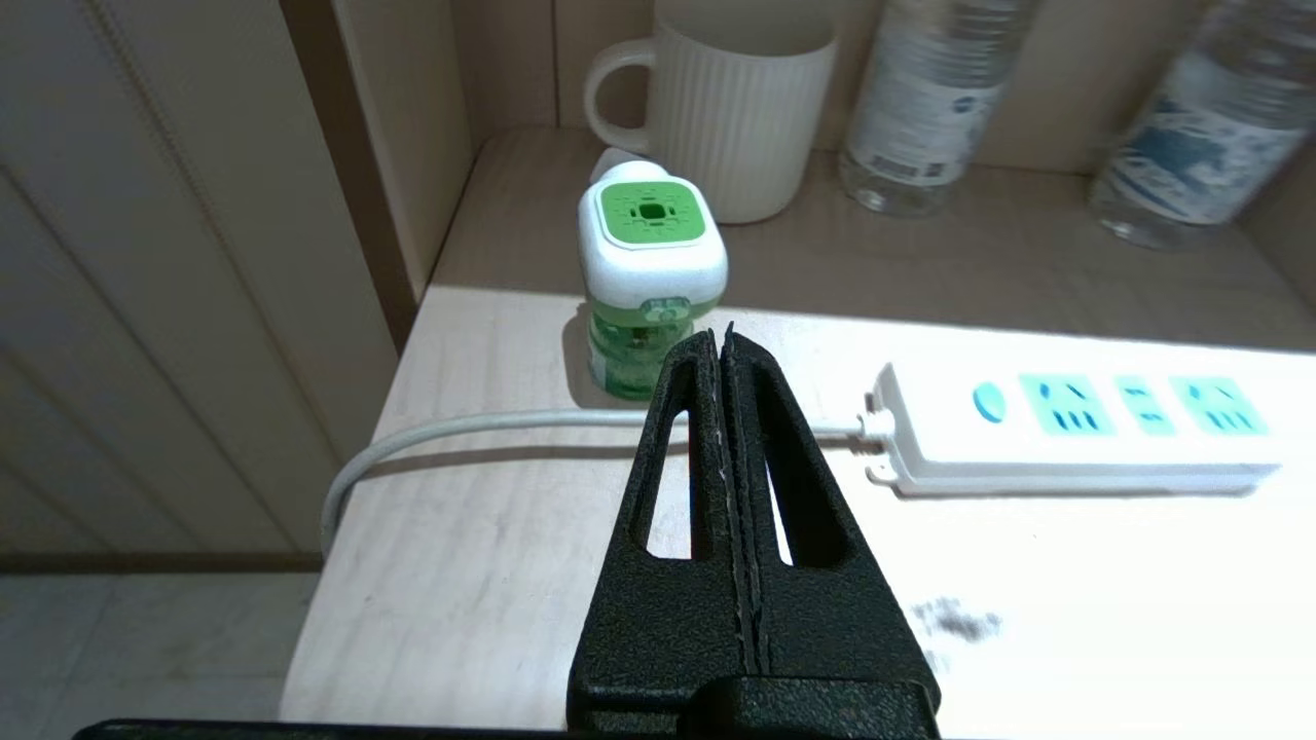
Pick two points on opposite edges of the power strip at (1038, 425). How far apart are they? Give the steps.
Actual size ≈ 15.1 cm
Opposite edges: (894, 427), (1270, 424)
Apparent size = √((1270 - 894)² + (427 - 424)²) = 376 px
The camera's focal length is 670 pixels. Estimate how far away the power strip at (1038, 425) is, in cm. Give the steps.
Distance from the camera = focal length × actual size / apparent size = 670 × 15.1 / 376 = 26.9 cm
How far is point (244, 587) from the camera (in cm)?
106.8
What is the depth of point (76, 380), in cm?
70.0
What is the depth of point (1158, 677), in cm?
22.4
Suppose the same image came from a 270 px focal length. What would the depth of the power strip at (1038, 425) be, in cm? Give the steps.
Distance from the camera = focal length × actual size / apparent size = 270 × 15.1 / 376 = 10.8 cm
